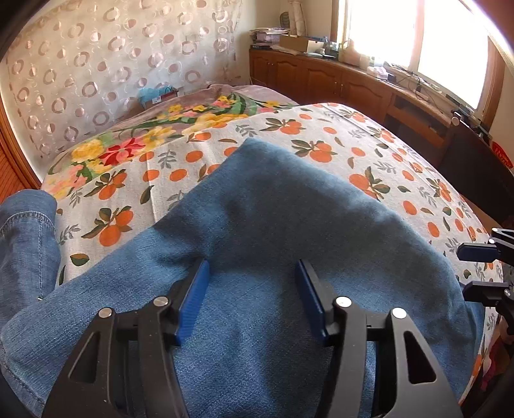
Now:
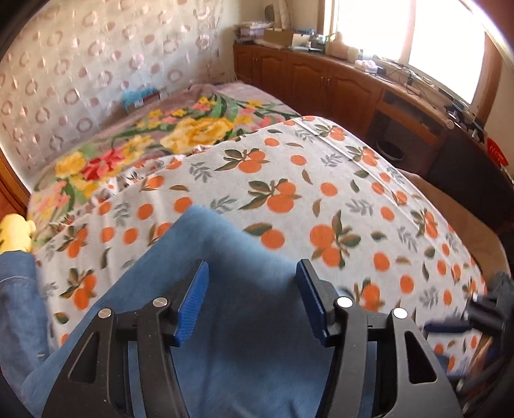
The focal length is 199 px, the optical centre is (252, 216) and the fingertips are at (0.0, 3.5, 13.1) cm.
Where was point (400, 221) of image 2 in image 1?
[419, 183]
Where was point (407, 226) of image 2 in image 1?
[425, 187]
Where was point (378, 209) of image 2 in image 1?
[400, 171]
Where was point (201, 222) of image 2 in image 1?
[262, 149]
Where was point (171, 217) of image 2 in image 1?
[221, 160]
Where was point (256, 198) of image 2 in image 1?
[300, 151]
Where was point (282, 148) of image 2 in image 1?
[315, 121]
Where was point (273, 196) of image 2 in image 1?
[313, 151]
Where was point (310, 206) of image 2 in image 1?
[346, 161]
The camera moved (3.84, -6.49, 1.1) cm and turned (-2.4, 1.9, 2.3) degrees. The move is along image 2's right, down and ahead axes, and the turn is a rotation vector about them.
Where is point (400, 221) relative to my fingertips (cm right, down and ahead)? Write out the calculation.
Same point in image 1: (419, 183)
Lens distortion: too large to triangulate
Depth by eye ≈ 17.8 cm
Right of the camera ≈ 16.7 cm
Down from the camera ≈ 0.5 cm
From the fingertips = (right, down, depth) - fingertips = (16.7, 0.5, 17.8) - (0.0, 3.5, 13.1) = (16.7, -3.0, 4.7) cm
Would the fingertips close on that exact spot? no
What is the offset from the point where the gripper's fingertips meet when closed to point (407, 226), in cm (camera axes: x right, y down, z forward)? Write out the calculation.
Same point in image 1: (425, 187)
Lens distortion: too large to triangulate
Depth by eye ≈ 17.4 cm
Right of the camera ≈ 17.6 cm
Down from the camera ≈ 1.1 cm
From the fingertips = (right, down, depth) - fingertips = (17.6, 1.1, 17.4) - (0.0, 3.5, 13.1) = (17.6, -2.4, 4.3) cm
Would the fingertips close on that exact spot? no
